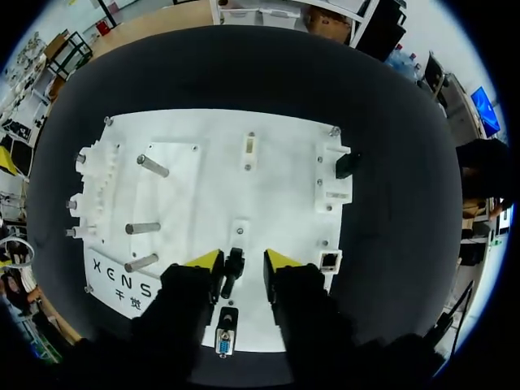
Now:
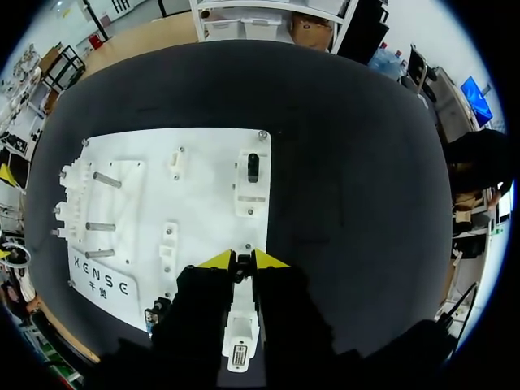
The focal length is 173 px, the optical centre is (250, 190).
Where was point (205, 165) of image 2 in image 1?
[280, 156]
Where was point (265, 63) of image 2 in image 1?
[318, 57]
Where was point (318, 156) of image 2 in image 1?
[375, 156]
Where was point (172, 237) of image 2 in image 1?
[244, 237]
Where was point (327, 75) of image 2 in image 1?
[372, 78]
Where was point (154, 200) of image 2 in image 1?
[218, 192]
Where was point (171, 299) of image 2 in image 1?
[237, 307]
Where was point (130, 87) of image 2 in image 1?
[164, 63]
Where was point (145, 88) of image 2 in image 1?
[185, 65]
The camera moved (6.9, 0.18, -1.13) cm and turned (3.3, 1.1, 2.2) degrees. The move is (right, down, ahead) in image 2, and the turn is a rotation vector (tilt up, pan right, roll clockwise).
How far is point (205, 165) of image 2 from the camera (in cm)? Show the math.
In image 1: (280, 156)
Lens distortion: small
Without the rotation = (280, 156) rotated by (-3.3, -1.1, -2.2) degrees = (275, 165)
Parallax in x = 275 - 205 = 70 px
Pixels from centre = 275 - 250 = 25 px
Depth = (focal length * move right - pixels from centre * move ahead) / parallax = (173 * 6.9 - 25 * (-1.13)) / 70 = (1193.7 - (-28.25)) / 70 = 1221.95 / 70 = 17.5 cm
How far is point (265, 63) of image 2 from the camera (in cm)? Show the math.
In image 1: (318, 57)
Lens distortion: too large to triangulate
Estimated depth ~ 21.4 cm
